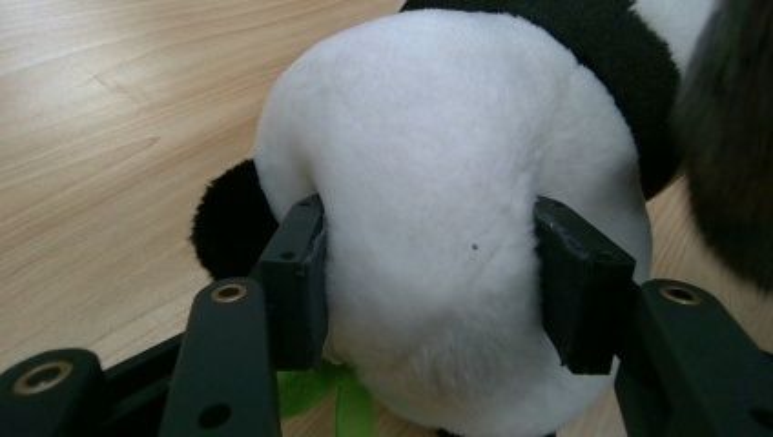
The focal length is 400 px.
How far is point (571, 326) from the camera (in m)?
0.075
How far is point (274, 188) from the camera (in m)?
0.105
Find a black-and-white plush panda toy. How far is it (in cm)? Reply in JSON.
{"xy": [467, 106], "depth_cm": 8.5}
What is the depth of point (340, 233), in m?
0.085
